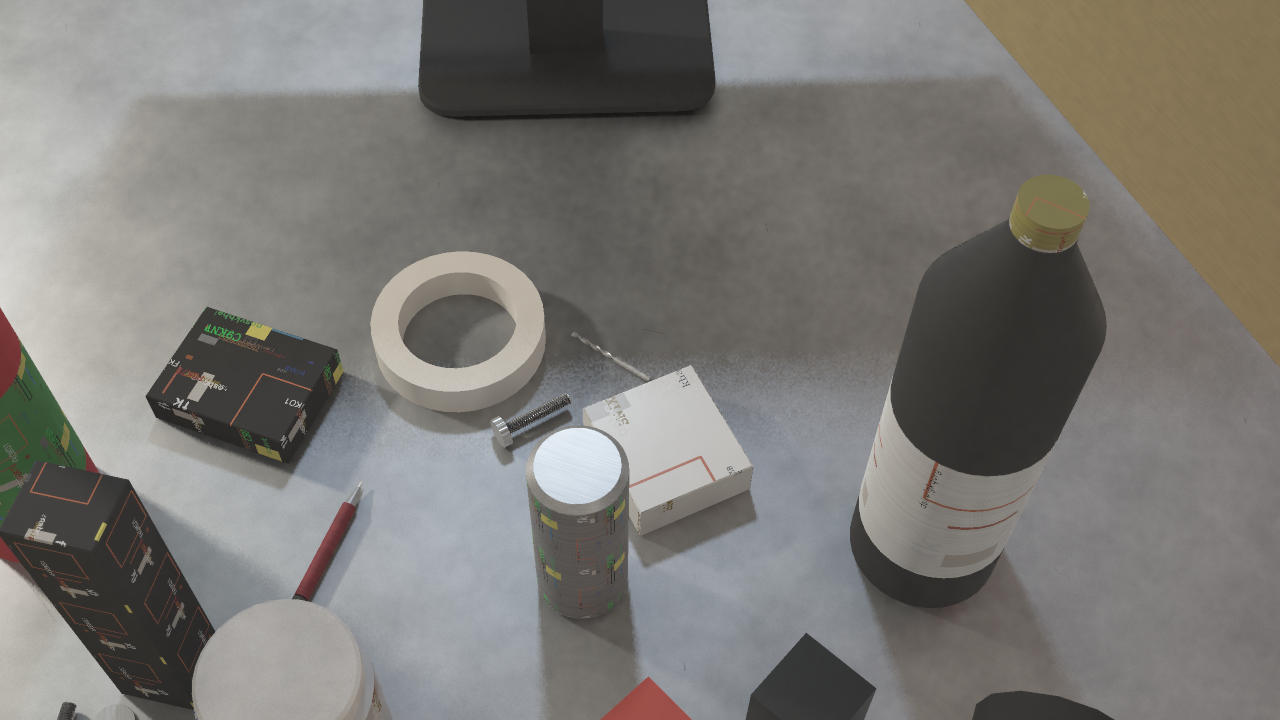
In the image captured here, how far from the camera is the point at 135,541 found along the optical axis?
67.3 cm

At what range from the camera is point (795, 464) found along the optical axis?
888 millimetres

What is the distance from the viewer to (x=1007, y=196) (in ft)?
3.324

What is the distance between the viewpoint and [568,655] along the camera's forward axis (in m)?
0.815

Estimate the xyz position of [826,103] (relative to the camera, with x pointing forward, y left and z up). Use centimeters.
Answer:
(106.2, -13.8, 19.0)

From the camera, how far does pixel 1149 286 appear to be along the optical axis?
97.0cm

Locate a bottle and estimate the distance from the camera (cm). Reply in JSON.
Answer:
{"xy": [978, 399], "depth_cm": 65.5}

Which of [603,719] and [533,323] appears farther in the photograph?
[533,323]

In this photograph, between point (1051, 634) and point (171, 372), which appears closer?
point (1051, 634)

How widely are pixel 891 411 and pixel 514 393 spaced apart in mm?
278

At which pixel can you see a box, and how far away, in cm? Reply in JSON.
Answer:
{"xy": [672, 448], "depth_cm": 85.9}

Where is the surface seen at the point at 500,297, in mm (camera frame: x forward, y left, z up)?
(946, 92, 41)

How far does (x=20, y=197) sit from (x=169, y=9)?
0.668 ft

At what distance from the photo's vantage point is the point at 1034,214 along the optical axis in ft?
1.962

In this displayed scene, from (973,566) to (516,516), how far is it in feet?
0.885

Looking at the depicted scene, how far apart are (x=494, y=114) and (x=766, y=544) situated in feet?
1.286

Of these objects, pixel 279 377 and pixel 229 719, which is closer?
pixel 229 719

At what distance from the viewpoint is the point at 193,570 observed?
0.842 meters

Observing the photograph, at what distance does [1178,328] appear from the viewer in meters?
0.950
